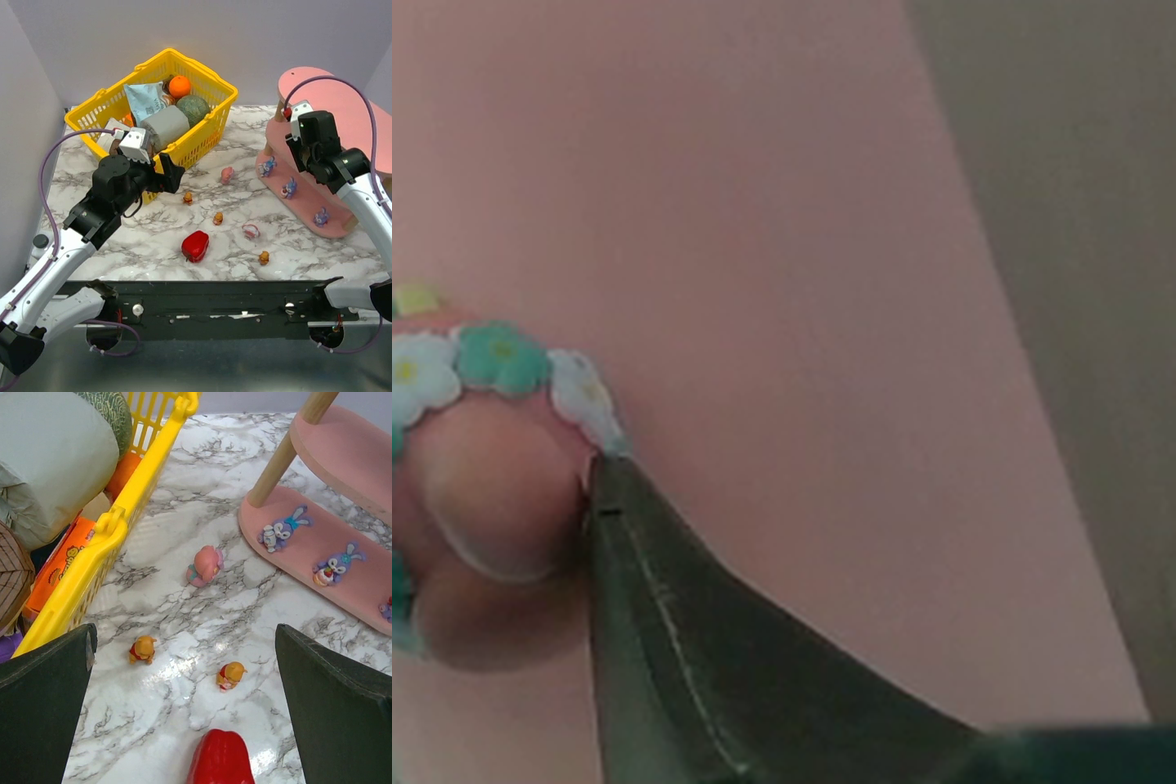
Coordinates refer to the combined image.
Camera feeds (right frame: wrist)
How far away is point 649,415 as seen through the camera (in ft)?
0.742

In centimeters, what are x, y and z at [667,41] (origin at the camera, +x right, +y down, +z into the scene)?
(-1.8, -5.5, 22.0)

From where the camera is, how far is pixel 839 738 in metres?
0.079

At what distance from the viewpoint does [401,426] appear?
15.1cm

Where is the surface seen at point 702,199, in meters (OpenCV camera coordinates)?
(-0.013, -0.031, 0.226)

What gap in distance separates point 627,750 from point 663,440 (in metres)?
0.123

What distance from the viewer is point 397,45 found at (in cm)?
19.9

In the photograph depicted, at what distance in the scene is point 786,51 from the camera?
23.0cm

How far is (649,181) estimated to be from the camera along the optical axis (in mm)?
221

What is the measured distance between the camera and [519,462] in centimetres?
15.1

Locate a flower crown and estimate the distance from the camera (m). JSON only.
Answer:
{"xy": [469, 490], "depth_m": 0.149}

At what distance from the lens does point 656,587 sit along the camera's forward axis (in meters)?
0.105

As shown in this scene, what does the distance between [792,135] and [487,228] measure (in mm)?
54

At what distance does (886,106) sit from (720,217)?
35 millimetres

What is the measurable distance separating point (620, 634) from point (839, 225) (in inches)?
5.45
